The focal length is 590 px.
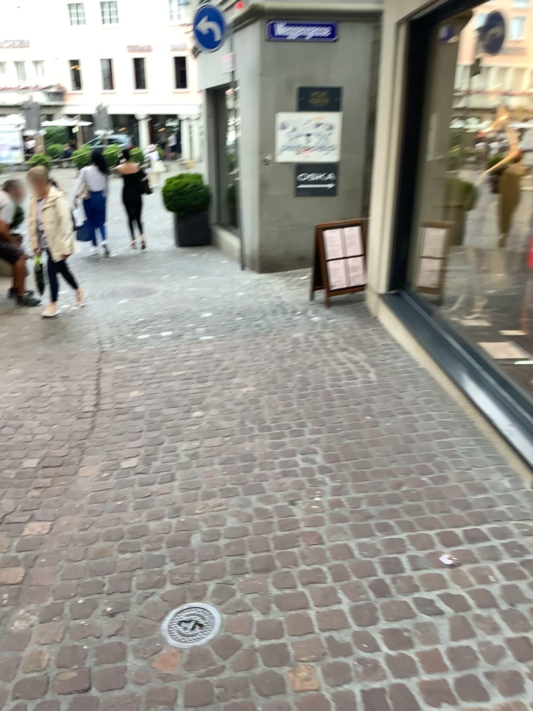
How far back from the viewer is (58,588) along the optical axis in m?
2.19

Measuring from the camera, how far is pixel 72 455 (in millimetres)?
3205

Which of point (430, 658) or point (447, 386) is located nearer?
point (430, 658)

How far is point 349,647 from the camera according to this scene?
189 cm

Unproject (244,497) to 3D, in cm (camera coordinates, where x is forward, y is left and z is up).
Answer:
(276, 10, -70)

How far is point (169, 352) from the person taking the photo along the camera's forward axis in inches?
191

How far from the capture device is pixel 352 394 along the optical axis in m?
3.88

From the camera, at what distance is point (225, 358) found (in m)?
4.68

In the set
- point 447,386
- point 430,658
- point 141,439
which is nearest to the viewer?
point 430,658

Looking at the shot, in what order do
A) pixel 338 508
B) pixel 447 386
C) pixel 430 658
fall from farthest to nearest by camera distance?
pixel 447 386 → pixel 338 508 → pixel 430 658

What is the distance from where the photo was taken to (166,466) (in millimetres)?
3068

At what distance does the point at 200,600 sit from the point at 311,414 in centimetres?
166

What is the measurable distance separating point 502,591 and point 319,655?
0.72 meters

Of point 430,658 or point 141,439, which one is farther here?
point 141,439

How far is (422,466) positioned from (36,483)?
1.92 m

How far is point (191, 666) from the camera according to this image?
72.5 inches

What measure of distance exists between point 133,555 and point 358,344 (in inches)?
117

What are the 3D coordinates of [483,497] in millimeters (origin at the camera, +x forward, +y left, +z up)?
(2678, -986, -677)

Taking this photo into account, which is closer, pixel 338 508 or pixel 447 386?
pixel 338 508

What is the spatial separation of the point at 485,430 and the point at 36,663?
2453 millimetres

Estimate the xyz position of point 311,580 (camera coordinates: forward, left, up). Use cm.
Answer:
(219, -17, -86)

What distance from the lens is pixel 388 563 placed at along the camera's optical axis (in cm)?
226

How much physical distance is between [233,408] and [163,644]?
192 cm
